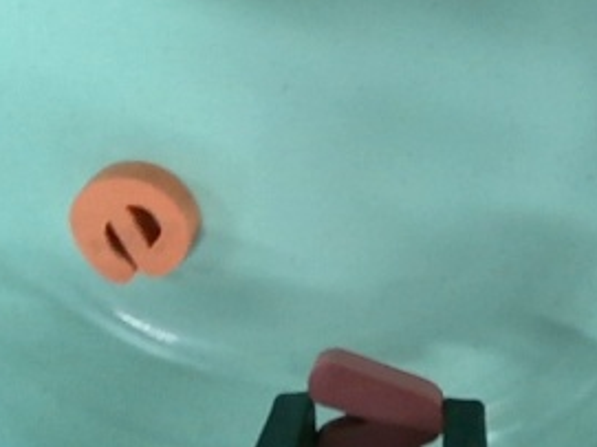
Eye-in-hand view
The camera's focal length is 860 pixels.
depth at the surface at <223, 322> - 0.205 meters.
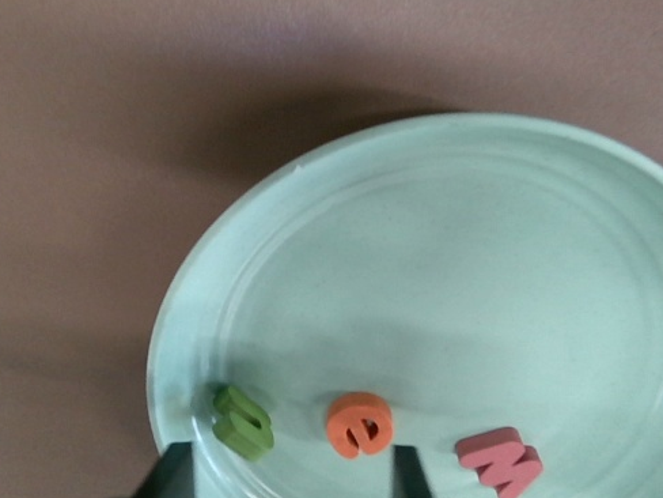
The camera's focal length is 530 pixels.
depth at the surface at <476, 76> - 0.160 meters.
